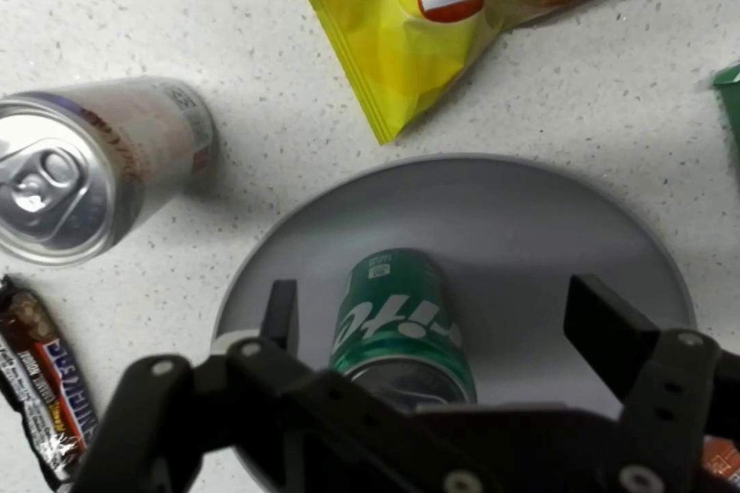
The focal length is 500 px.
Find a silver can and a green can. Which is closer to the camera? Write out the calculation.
Silver can: at (81, 168), depth ≈ 15.3 cm
Green can: at (402, 329), depth ≈ 18.2 cm
Comparison: 15.3 < 18.2
Closer to the camera: silver can
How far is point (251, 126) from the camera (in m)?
0.250
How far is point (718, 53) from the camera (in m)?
0.229
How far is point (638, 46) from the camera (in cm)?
22.9
